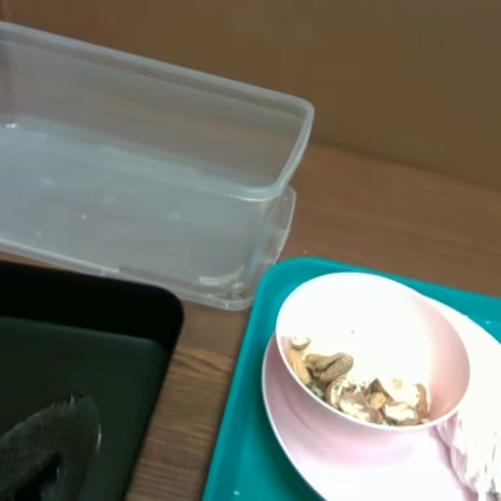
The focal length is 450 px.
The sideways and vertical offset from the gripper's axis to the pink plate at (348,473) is 0.02 m right and 0.14 m down.
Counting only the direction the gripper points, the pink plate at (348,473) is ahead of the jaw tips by 0.10 m.
